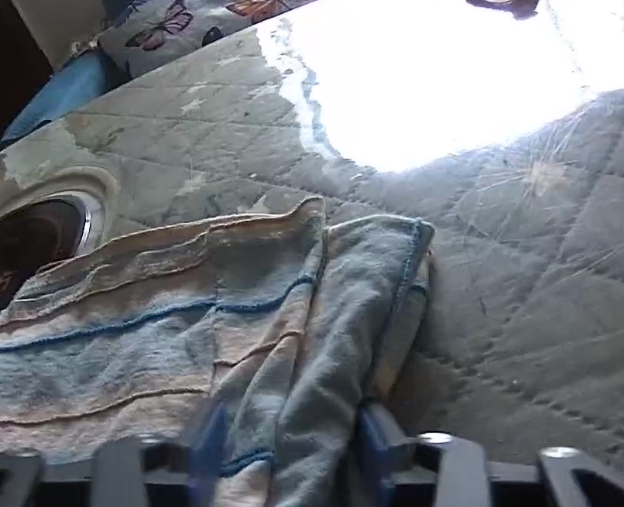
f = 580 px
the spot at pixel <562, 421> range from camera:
15 cm.
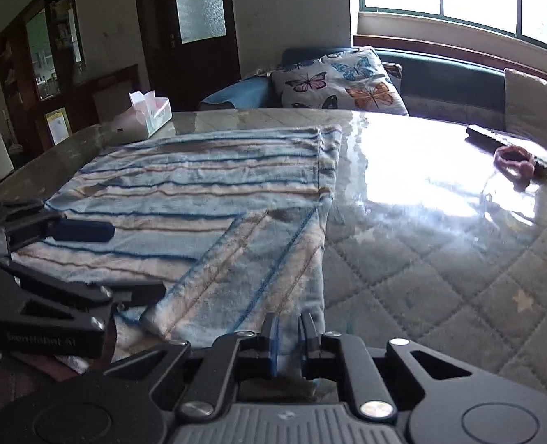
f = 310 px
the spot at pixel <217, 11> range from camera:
202 cm.
